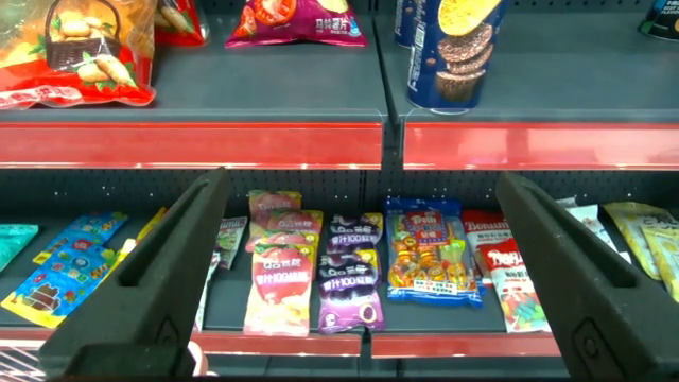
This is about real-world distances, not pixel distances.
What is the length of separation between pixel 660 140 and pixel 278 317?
0.527 metres

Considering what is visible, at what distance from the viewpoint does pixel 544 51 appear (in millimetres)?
407

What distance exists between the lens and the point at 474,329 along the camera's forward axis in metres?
0.574

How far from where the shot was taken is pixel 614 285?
0.274 feet

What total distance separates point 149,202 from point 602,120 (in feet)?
2.650

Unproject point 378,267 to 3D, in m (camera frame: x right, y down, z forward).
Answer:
(0.075, 0.128, 0.640)

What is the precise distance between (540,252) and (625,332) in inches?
1.20

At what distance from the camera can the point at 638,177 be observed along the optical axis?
2.381 ft

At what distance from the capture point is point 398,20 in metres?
0.411

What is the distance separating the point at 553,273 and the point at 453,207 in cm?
65.8

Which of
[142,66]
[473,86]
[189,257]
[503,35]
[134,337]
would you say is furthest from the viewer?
[503,35]

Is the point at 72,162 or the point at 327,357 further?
the point at 327,357

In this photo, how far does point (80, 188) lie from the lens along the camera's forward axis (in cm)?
76.4

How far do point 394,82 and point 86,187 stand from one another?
2.416ft

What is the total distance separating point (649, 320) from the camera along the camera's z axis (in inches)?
2.84

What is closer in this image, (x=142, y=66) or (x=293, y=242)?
(x=142, y=66)

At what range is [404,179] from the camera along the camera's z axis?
0.733 meters

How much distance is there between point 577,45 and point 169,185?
0.751m

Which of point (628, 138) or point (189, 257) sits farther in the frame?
point (628, 138)

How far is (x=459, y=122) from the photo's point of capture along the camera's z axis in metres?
0.292

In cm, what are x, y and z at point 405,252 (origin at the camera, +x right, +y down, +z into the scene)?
(12.6, 10.0, 64.2)

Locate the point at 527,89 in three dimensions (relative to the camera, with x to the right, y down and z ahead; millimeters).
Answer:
(185, -105, 336)

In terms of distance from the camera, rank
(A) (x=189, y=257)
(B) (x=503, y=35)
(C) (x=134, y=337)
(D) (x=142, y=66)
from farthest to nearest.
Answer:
(B) (x=503, y=35) → (D) (x=142, y=66) → (A) (x=189, y=257) → (C) (x=134, y=337)
